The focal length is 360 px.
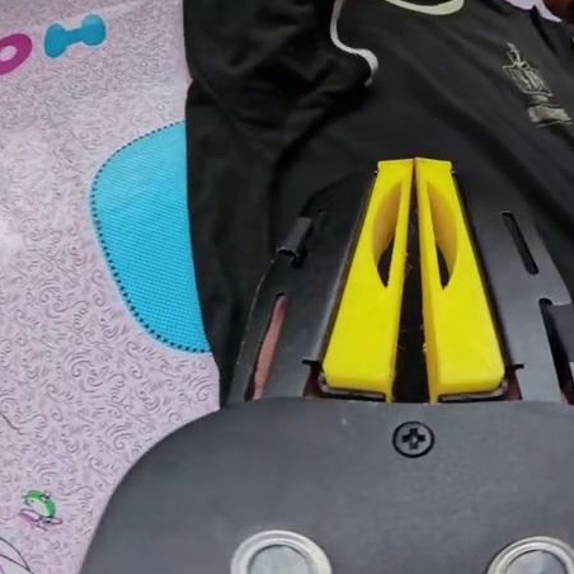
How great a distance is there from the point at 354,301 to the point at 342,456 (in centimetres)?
3.5

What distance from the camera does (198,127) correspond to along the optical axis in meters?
0.247

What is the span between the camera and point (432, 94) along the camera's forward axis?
29.4 cm

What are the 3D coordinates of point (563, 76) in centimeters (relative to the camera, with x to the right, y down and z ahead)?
(41.3, -30.2, 36.0)

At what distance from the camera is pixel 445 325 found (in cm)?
7.1

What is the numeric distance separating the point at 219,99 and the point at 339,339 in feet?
0.778

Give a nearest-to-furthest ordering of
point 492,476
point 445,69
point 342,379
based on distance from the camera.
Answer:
point 492,476 → point 342,379 → point 445,69

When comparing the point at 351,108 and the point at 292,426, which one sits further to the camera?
the point at 351,108

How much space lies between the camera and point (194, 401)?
217mm

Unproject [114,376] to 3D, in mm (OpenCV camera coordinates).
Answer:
(-104, 58, 212)

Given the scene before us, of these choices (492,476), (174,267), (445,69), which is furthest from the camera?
(445,69)

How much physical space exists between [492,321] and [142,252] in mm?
209

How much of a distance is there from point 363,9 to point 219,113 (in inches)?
8.60

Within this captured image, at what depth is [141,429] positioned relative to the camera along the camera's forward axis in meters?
0.208

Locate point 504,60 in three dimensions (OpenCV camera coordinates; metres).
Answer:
(0.279, -0.291, 0.340)

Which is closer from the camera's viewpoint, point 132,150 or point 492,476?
point 492,476

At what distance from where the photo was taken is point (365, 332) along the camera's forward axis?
0.248ft

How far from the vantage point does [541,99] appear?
337 mm

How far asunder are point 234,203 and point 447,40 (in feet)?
1.083

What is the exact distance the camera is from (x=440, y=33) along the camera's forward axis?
321mm

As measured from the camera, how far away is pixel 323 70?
26.8 centimetres

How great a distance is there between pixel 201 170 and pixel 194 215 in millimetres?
33

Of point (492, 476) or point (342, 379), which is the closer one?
point (492, 476)
